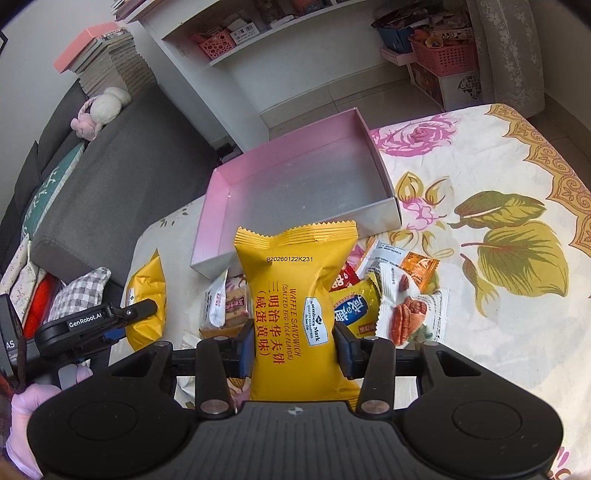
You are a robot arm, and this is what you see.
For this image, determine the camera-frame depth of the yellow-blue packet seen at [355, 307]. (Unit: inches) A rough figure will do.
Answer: 9 in
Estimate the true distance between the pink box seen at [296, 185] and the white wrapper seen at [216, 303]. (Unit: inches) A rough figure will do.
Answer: 8 in
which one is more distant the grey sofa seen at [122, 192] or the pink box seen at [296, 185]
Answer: the grey sofa
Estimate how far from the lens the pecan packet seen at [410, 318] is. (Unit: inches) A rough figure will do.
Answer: 7 in
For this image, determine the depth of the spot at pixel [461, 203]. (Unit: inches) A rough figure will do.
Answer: 10 in
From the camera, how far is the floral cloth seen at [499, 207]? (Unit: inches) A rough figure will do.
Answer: 9 in
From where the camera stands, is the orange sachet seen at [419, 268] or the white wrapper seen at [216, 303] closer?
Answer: the orange sachet
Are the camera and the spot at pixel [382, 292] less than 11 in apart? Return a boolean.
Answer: true
